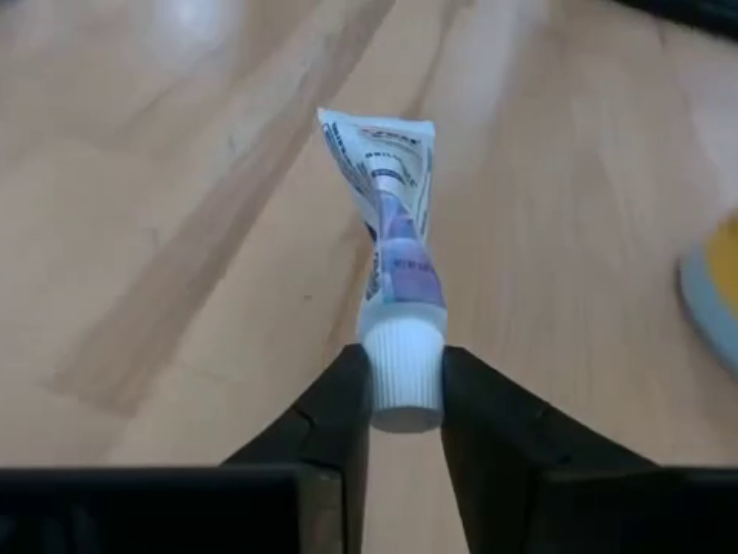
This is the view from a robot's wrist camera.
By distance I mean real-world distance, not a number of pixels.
### Based on this photo, what's the distance between pixel column 320, row 310 and pixel column 391, row 54? Reply in plain English.
roughly 8.8 inches

### If I'm looking through this camera, how far away is pixel column 340, row 447? Reply in plain English.
Approximately 2.5 inches.

### Not the pixel distance, the real one: how far is pixel column 474, row 497 from pixel column 340, row 447? Reply in plain English.
Somewhere around 1.2 inches.

### Check which of pixel column 477, row 383 and pixel column 391, row 54 is farther from the camera. Reply in plain English.
pixel column 391, row 54

### Which one is farther, camera-wise: pixel column 262, row 448 or pixel column 320, row 310? Reply in plain English.
Pixel column 320, row 310 is further.

